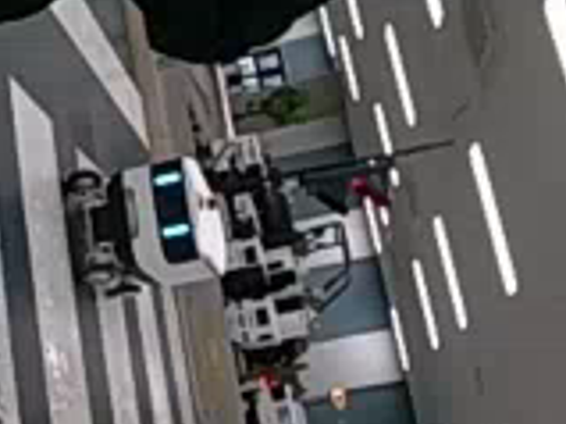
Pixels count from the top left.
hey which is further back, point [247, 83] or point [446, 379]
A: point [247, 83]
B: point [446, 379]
A: point [247, 83]
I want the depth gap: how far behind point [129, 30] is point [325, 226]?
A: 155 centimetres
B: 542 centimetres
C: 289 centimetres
B: 542 centimetres
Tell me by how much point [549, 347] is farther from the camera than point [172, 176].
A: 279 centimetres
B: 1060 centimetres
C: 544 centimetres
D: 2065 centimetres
A: 279 centimetres
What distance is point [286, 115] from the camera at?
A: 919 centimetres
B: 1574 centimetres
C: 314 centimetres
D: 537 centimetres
B: 1574 centimetres
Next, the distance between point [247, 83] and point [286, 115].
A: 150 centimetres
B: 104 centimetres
B: 104 centimetres
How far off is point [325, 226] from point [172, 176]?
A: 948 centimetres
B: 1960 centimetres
A: 948 centimetres
